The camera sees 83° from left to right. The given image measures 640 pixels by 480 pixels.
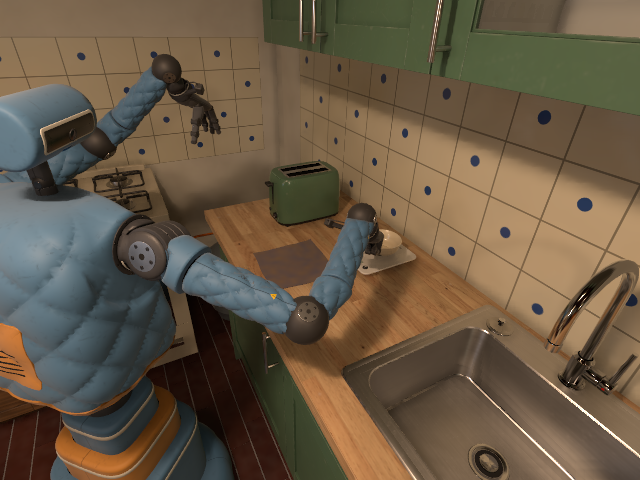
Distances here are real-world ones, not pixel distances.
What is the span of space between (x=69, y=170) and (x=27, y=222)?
0.383 m

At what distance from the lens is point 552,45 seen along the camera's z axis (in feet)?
1.539

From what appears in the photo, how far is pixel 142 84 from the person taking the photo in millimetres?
938

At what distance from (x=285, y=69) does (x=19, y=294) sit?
66.52 inches

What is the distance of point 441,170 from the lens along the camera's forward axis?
44.28 inches

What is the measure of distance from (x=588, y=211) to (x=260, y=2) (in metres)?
1.782

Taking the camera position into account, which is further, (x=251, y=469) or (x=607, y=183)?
(x=251, y=469)

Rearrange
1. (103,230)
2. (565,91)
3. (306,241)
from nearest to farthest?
1. (565,91)
2. (103,230)
3. (306,241)

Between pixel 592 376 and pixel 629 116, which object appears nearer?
pixel 629 116

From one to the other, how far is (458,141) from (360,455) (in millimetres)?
838

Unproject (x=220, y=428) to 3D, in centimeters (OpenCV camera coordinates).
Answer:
(-45.2, 85.6, 165.3)

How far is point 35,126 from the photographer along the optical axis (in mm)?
598

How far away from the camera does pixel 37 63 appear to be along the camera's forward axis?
1.550 m

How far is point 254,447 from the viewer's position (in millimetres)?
1585

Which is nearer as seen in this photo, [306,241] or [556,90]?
[556,90]

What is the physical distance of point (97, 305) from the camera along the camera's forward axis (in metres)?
0.675

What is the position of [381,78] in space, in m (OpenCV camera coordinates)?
(0.215, -0.564, 1.273)

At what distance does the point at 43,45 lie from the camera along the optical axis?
5.026 ft

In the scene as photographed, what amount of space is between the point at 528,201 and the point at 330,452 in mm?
777

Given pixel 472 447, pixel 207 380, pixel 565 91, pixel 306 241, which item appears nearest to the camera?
pixel 565 91

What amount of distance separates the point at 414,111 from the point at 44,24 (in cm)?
155.4

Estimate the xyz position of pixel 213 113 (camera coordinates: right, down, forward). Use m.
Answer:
(-0.326, -0.387, 1.115)

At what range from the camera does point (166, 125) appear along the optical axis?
190.2 cm
